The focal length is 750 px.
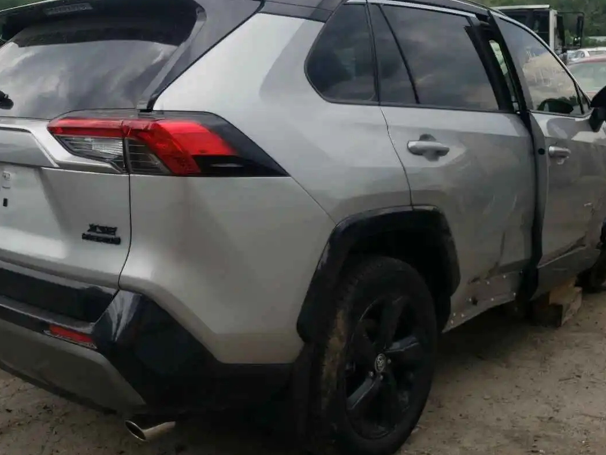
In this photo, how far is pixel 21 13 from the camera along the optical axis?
293 centimetres

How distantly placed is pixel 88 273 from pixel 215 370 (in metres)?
0.49

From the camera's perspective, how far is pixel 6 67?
9.27ft

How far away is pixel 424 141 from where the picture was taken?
2.98 meters

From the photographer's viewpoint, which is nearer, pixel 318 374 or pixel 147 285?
pixel 147 285

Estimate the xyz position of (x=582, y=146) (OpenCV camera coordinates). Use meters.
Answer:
(1.53, -0.45, 4.23)

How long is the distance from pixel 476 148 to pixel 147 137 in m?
1.65

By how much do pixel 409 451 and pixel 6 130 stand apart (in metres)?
2.02

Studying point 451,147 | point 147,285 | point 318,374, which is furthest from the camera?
point 451,147

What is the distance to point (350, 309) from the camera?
266cm

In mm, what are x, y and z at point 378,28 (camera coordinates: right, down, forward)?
(304, -811, 3039)

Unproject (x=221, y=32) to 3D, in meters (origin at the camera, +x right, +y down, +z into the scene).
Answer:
(-0.27, -0.64, 2.43)

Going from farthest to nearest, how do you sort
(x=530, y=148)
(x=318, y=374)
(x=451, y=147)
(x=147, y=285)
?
(x=530, y=148), (x=451, y=147), (x=318, y=374), (x=147, y=285)

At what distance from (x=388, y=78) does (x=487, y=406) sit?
1.63 m

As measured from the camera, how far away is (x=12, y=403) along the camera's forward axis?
3472 mm

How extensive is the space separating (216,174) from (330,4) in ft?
3.01

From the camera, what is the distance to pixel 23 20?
2.99 meters

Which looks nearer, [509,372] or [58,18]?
[58,18]

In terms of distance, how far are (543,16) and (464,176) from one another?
14.6 metres

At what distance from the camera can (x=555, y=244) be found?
4066 mm

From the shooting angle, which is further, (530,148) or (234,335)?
(530,148)

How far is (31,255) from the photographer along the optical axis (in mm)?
2369

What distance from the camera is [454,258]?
10.3 feet
